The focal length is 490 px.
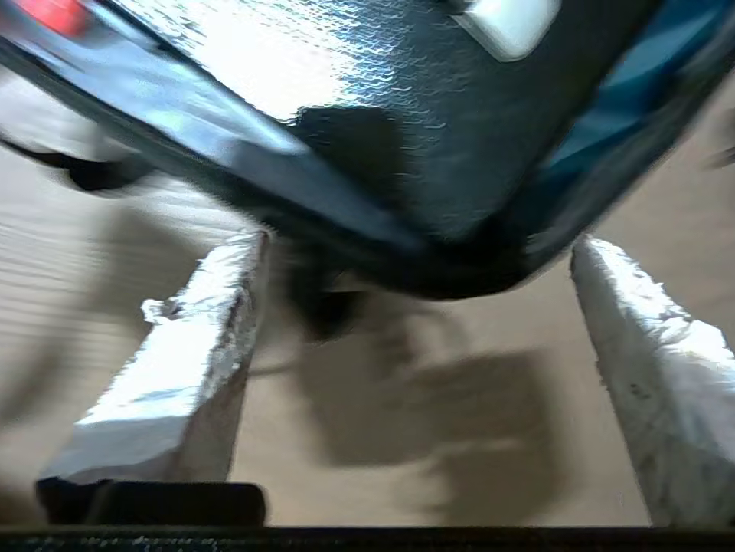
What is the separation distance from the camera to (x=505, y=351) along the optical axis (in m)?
0.400

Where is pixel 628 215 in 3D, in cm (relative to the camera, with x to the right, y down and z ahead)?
(20.8, -4.8, 38.5)

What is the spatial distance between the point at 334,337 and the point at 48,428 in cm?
21.6

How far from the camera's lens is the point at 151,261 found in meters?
0.340

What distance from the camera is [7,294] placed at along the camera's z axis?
0.332 m

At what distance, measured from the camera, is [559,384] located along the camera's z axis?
41.7cm

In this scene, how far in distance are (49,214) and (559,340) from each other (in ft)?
1.267

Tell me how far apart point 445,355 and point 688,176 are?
0.239 meters

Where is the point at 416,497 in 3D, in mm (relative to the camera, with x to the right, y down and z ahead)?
(42, 191, 424)

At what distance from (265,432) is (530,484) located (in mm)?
242

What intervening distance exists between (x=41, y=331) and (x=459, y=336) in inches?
11.83

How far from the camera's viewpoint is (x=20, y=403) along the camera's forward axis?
0.353 meters

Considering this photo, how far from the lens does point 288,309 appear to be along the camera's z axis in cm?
36.4

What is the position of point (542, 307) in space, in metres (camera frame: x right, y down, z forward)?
(0.142, 0.026, 0.396)

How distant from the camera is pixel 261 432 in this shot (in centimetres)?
38.6

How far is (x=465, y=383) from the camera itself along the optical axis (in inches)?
15.84

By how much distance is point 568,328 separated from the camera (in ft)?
1.327
